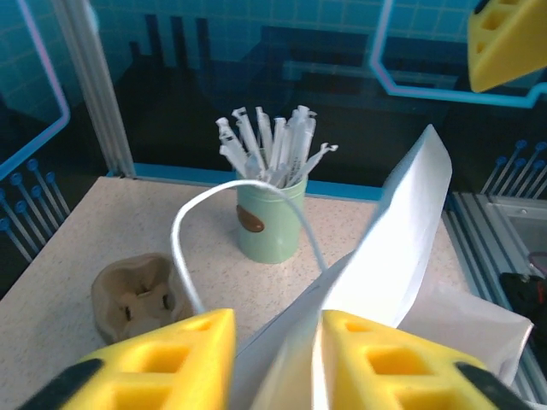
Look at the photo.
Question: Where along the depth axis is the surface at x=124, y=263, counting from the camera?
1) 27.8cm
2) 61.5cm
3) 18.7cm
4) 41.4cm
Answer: 4

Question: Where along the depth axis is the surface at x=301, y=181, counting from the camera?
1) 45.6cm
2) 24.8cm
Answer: 1

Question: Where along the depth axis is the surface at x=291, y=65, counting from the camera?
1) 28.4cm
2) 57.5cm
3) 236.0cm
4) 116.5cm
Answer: 2

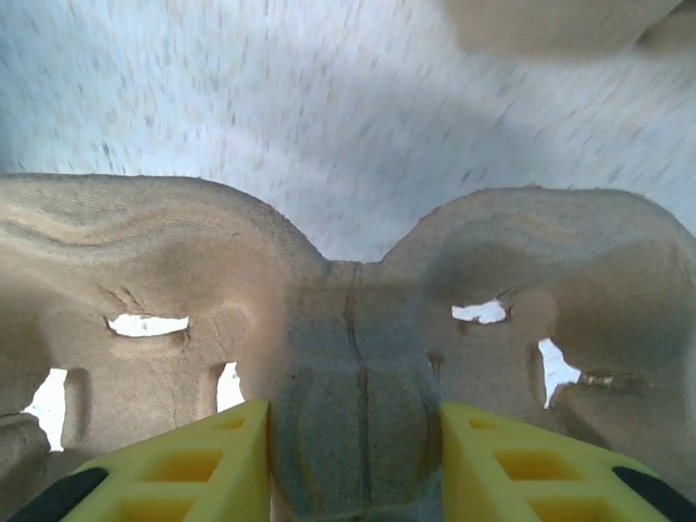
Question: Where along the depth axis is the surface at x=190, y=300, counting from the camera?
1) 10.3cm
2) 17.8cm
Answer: 1

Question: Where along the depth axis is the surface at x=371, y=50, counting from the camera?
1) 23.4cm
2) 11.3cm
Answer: 1

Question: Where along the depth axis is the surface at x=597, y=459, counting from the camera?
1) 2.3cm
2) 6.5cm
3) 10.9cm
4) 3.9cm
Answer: 2

